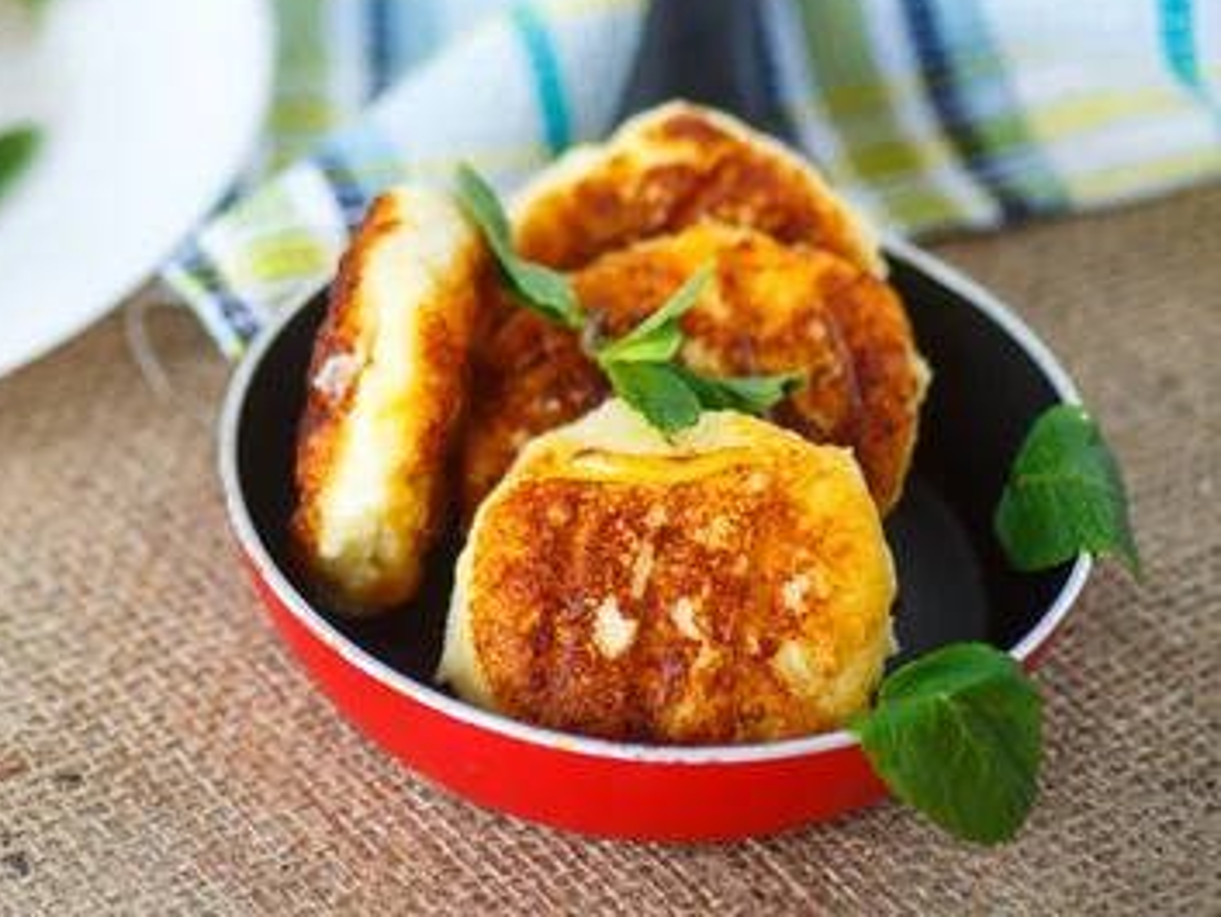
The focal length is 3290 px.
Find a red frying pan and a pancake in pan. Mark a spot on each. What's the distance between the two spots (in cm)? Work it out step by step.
Red frying pan: pixel (939, 306), depth ≈ 55.6 cm
Pancake in pan: pixel (721, 344), depth ≈ 52.5 cm
Difference across the image ≈ 4.2 cm
Depth difference = 55.6 - 52.5 = 3.1 cm
Distance = √(difference across the image² + depth difference²) = √(4.2² + 3.1²) = 5.2 cm
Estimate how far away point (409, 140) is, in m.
0.634
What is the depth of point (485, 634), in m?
0.486
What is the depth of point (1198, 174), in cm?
64.6
